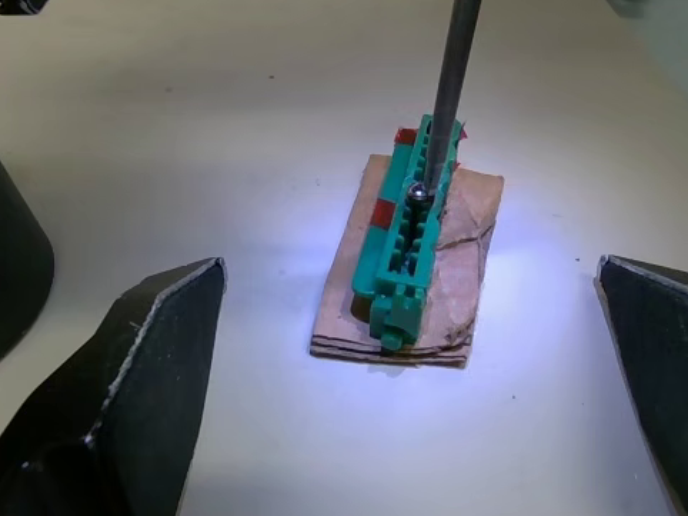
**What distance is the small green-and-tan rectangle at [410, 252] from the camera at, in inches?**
approx. 3.9 in

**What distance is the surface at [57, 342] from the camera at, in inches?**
approx. 4.1 in

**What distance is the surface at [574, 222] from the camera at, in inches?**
approx. 4.8 in

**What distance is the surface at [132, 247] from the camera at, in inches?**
approx. 4.6 in

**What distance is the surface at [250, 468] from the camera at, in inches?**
approx. 3.5 in

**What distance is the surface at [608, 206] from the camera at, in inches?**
approx. 4.9 in

